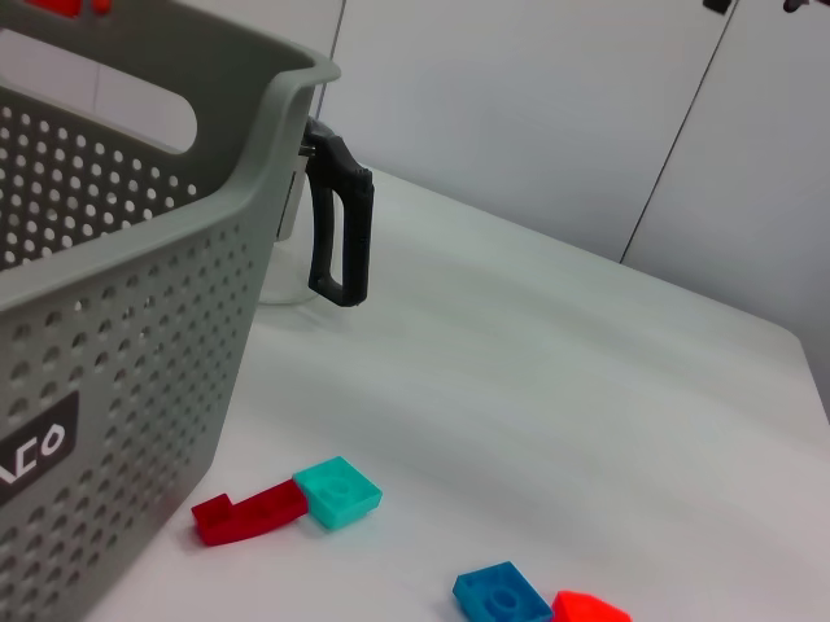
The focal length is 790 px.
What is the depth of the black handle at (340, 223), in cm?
51.0
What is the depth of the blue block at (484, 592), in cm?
36.1
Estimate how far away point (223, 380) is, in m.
0.325
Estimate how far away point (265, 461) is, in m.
0.393
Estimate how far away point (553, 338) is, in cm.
63.6
